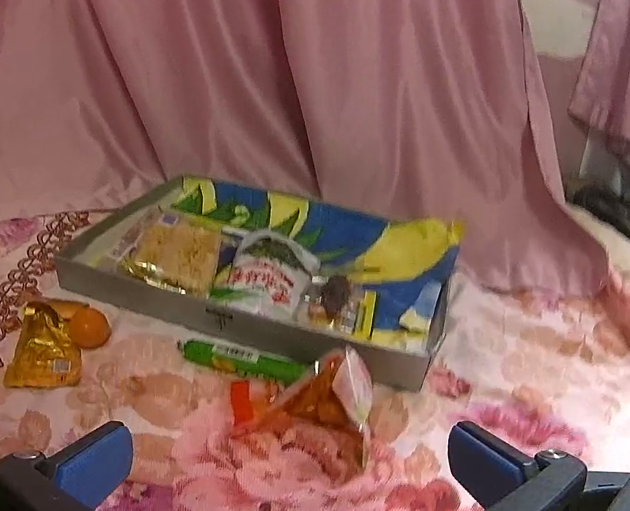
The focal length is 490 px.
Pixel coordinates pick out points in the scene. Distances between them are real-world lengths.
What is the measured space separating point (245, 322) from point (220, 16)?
428mm

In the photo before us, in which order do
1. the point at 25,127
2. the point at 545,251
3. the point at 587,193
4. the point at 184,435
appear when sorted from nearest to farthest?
the point at 184,435, the point at 545,251, the point at 25,127, the point at 587,193

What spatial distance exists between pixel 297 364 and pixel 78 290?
0.220 m

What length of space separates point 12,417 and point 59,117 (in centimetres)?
49.1

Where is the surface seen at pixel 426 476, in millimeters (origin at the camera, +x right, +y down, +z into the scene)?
(74, 140, 287)

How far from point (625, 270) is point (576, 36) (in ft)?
1.598

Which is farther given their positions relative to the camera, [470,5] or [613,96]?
[613,96]

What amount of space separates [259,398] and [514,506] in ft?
0.917

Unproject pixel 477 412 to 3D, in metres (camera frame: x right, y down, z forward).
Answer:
(0.126, 0.118, 0.348)

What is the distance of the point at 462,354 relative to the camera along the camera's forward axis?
1.345ft

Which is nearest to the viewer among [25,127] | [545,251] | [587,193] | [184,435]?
[184,435]

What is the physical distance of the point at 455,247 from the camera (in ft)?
1.642

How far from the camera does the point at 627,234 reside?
600mm

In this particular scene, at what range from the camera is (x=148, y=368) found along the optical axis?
13.58 inches

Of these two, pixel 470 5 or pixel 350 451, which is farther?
pixel 470 5

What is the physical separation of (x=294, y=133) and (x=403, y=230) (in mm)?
210

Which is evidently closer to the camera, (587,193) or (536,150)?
(536,150)

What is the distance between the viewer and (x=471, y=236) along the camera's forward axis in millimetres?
591

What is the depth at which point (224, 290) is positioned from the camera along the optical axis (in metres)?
0.419

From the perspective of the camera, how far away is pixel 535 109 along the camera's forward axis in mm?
597

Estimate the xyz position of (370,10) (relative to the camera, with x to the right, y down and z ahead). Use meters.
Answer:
(0.072, -0.311, 0.560)

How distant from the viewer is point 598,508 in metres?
0.075

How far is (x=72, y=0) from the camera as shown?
53.8cm
